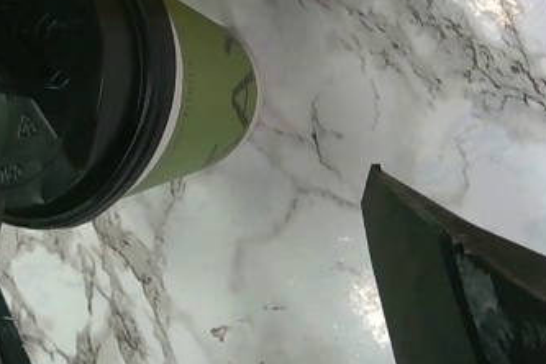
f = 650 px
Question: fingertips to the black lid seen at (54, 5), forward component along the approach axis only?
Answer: approximately 2.1 inches

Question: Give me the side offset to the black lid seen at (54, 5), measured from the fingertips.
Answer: left: 1.4 inches

